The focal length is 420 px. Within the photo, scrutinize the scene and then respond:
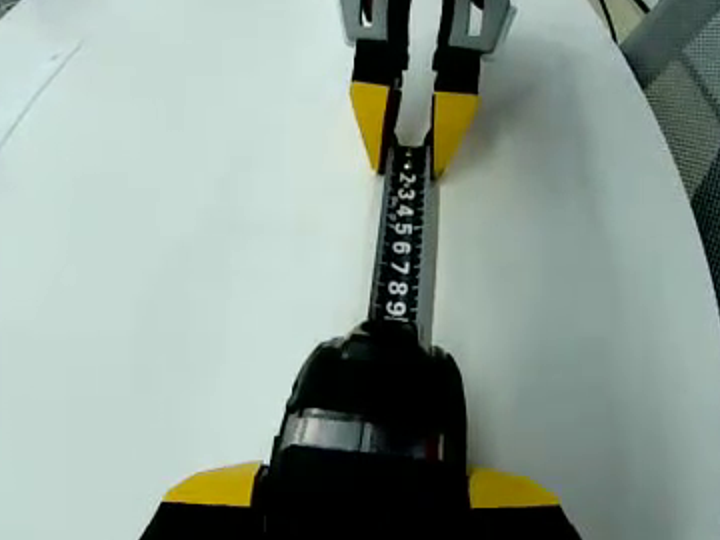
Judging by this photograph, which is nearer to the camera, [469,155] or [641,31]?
[469,155]

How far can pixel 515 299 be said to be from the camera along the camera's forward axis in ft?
0.61

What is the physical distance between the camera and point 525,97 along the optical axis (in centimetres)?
25.3

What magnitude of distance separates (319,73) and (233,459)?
0.25m

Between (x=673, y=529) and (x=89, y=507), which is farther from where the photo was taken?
(x=89, y=507)

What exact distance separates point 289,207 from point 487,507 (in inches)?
6.84

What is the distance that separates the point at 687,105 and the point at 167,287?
379 millimetres

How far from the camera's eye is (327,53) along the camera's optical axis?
288 millimetres

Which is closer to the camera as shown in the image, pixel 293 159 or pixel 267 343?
pixel 267 343

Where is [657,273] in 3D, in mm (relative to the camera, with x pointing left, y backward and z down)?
(-158, -186, 1)

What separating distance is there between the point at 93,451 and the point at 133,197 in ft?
0.49

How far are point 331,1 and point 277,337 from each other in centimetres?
31.9

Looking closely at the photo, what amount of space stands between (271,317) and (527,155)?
0.17 m

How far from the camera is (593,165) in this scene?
22.2 cm

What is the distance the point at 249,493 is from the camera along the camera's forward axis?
3.48 inches

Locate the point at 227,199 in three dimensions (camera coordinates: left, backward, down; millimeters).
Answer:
(74, -224, -39)

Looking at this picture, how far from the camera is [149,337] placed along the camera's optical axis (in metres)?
0.19

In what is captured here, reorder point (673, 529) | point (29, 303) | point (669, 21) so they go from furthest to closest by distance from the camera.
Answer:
point (669, 21), point (29, 303), point (673, 529)

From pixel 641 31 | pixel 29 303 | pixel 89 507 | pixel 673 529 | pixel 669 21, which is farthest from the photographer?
pixel 641 31

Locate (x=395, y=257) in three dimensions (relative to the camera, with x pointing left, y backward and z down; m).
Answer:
(-0.016, -0.192, -0.006)

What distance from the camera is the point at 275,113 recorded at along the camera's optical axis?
0.26m

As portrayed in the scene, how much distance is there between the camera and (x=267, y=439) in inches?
6.37

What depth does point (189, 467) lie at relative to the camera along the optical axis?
15.7cm
